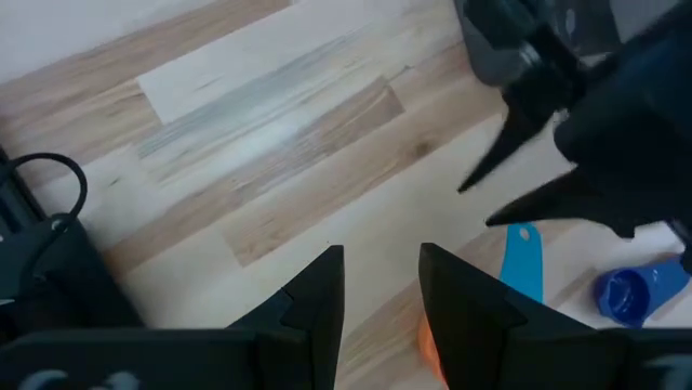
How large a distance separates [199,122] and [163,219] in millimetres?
81

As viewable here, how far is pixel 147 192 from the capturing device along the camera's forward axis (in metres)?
0.269

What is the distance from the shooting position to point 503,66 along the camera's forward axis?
0.307 metres

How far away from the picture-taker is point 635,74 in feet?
0.420

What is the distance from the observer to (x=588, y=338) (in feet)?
0.134

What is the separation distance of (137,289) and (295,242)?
0.404 ft

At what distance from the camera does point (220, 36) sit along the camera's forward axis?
29.1cm

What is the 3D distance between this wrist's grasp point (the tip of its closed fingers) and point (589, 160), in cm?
8.9

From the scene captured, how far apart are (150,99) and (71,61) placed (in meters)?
0.063

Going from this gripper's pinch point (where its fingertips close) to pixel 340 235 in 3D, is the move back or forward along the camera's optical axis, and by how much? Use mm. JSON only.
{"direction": "forward", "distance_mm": 186}

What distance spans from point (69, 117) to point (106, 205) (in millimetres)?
73

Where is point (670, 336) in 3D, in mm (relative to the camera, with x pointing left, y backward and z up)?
(-32, -35, -14)

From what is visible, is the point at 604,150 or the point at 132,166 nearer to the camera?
the point at 604,150

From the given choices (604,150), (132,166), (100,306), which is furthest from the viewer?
(132,166)

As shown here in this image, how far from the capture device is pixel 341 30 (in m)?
0.312

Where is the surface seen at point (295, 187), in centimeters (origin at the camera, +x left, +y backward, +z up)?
(4.4, -29.2, 0.9)

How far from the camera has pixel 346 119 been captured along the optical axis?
0.305 m

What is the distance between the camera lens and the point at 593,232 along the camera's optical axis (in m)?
0.345

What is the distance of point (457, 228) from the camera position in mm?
317

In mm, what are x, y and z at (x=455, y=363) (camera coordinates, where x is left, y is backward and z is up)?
(-24, -79, -37)

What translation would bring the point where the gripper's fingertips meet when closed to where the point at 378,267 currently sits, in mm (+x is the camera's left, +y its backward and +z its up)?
(-15, -190, -39)

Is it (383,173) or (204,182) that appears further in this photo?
(383,173)

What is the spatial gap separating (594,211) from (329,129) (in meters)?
0.201

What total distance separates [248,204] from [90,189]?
11.7 centimetres

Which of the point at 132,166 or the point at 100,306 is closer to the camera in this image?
the point at 100,306

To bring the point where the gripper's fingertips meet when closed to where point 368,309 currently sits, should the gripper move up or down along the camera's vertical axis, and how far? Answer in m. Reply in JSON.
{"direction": "down", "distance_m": 0.074}

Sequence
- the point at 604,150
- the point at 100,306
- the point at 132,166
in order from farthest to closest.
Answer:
1. the point at 132,166
2. the point at 100,306
3. the point at 604,150
